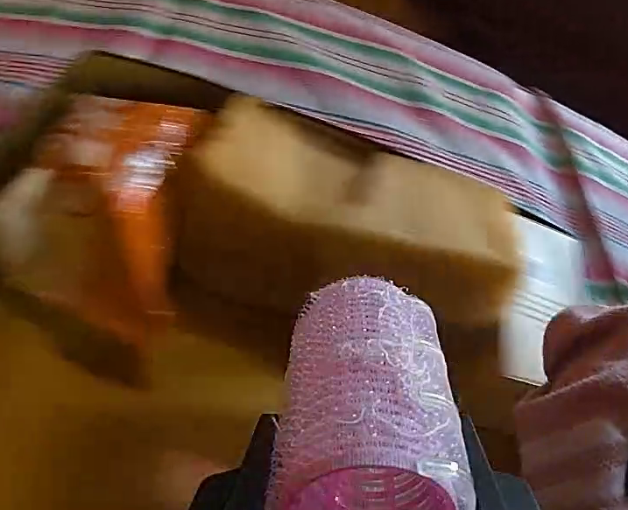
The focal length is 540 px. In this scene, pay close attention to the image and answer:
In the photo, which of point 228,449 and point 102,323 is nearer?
point 102,323

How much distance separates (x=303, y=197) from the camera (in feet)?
0.670

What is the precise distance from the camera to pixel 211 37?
34.5 centimetres

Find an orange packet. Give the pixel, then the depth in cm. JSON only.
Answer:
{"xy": [129, 174], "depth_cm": 18.5}

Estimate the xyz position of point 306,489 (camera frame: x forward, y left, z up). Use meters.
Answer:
(0.082, 0.002, -0.038)

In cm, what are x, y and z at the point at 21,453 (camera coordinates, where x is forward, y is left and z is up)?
(17.1, 11.2, -7.2)

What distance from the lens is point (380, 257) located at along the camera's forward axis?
195 millimetres

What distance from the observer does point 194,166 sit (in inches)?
7.52

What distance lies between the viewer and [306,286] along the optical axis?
0.205 m

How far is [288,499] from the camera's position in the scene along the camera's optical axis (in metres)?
0.082

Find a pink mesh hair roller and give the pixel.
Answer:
(365, 419)

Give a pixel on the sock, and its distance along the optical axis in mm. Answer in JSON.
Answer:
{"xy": [603, 393], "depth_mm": 123}

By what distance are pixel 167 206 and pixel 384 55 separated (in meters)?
0.268

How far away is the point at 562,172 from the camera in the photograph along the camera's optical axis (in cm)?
41.1

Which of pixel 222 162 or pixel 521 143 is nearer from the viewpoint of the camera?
pixel 222 162

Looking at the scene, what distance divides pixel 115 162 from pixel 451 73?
0.329 m

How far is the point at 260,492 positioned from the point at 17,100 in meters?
0.267

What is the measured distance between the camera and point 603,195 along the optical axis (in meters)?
0.411

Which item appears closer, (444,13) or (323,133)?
(323,133)

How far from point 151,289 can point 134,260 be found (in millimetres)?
12

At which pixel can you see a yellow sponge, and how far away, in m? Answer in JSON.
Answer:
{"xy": [339, 209], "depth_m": 0.202}
